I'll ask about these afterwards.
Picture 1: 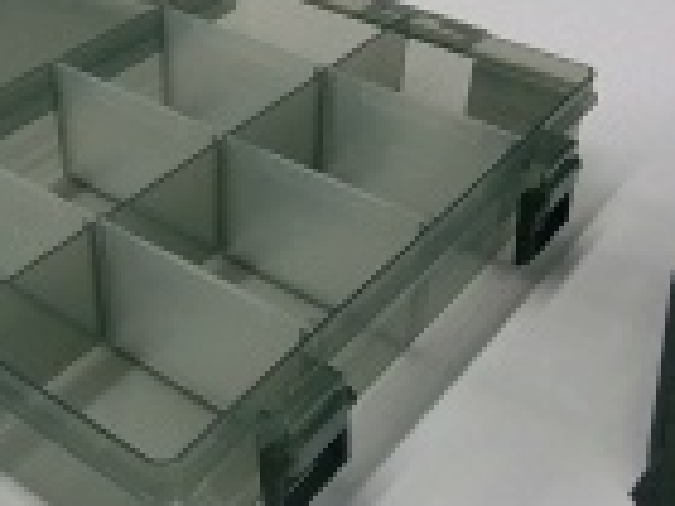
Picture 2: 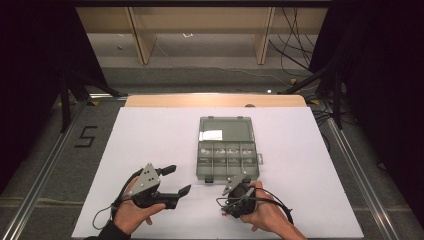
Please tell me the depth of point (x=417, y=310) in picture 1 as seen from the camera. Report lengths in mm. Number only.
266
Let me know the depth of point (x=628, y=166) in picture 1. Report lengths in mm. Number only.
359
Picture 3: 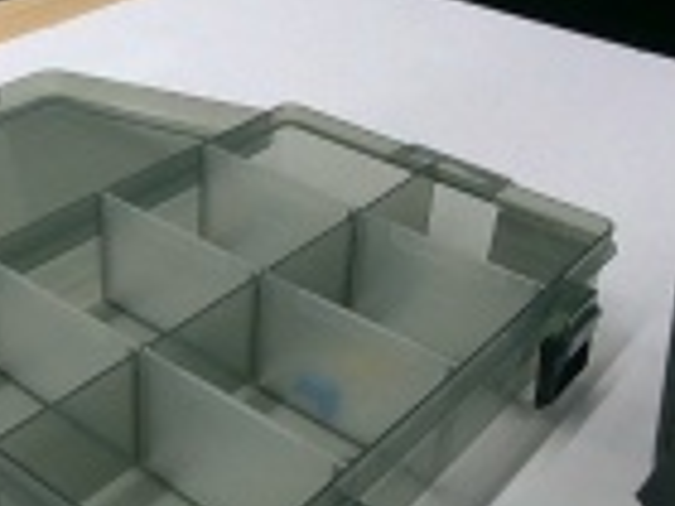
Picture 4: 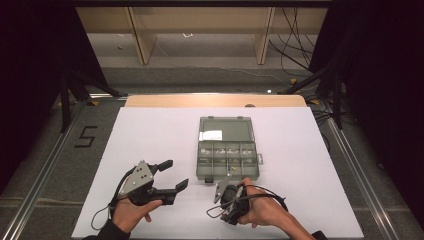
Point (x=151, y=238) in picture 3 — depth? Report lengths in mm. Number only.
316
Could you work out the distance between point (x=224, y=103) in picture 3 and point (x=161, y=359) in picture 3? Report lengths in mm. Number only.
253
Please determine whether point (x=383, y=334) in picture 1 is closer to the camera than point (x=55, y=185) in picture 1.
Yes
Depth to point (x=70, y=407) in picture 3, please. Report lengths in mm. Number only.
244
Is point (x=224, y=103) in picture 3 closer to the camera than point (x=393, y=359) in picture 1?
No
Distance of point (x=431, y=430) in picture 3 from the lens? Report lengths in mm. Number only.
265
